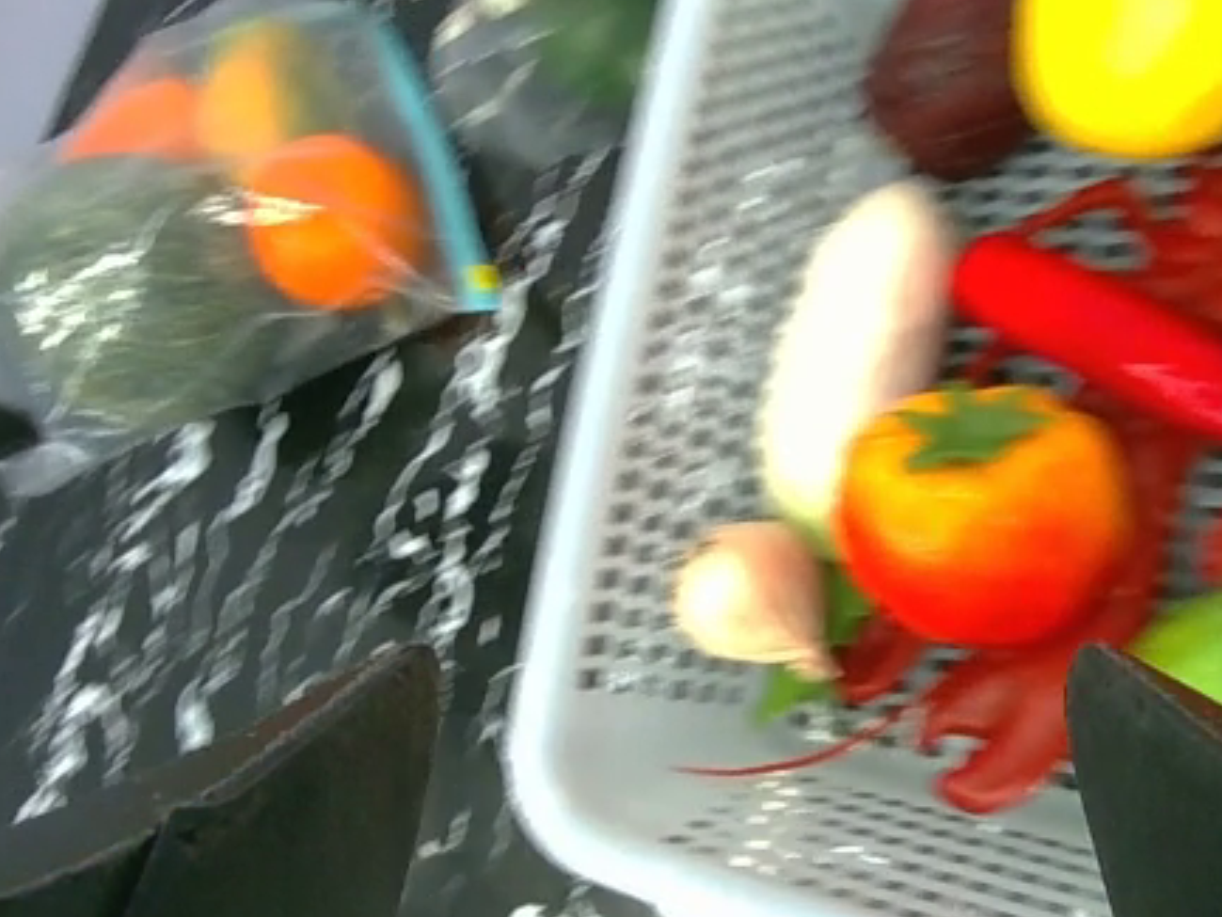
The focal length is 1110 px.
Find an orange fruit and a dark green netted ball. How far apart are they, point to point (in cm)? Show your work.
Orange fruit: at (340, 232), depth ≈ 45.1 cm
Dark green netted ball: at (134, 308), depth ≈ 44.5 cm
Gap in the image plane ≈ 8.8 cm
Depth gap = 45.1 − 44.5 = 0.6 cm
Total distance = √(gap in the image plane² + depth gap²) = √(8.8² + 0.6²) = 8.8 cm
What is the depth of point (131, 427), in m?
0.475
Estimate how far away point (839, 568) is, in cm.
35.2
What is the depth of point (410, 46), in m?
0.546
